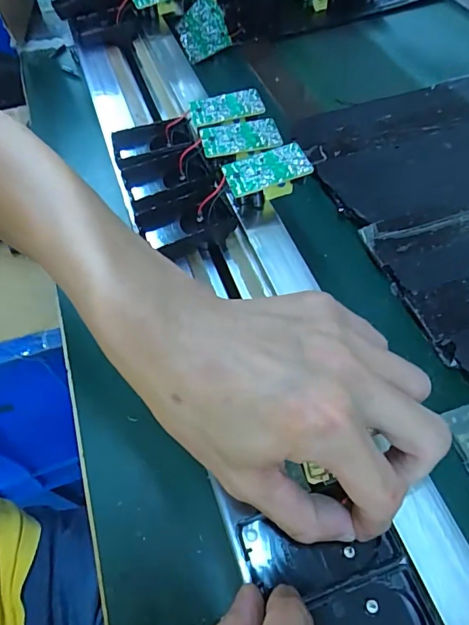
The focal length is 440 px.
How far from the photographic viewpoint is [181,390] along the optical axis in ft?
0.595

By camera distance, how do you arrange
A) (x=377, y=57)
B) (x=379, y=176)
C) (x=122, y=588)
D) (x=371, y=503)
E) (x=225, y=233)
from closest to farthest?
(x=371, y=503) < (x=122, y=588) < (x=225, y=233) < (x=379, y=176) < (x=377, y=57)

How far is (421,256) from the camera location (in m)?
0.387

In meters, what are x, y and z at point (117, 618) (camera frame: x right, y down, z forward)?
(-0.070, 0.184, 0.265)

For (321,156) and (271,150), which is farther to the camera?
(321,156)

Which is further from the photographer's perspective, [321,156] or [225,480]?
[321,156]

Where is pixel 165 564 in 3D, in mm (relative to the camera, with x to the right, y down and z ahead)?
(-44, 160, 279)

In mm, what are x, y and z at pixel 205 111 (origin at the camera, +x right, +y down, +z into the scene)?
(-25, -173, 379)

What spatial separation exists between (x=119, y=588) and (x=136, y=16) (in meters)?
0.591

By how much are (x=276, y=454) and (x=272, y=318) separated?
0.195 feet

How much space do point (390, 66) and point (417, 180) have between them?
23.8 centimetres

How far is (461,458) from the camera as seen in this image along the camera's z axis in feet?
0.978

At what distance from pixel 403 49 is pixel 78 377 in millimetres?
607

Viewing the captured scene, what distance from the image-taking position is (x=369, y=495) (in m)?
0.174

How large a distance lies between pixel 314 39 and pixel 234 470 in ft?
2.128

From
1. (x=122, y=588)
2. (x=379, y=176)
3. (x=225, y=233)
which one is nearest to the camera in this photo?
(x=122, y=588)

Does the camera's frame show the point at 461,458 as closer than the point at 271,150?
Yes

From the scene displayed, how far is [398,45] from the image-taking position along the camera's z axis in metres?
0.626

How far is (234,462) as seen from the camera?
0.183 metres

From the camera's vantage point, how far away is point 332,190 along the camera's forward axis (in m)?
0.432

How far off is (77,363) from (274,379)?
23.8cm

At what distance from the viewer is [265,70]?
0.565 metres

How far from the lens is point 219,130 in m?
0.365
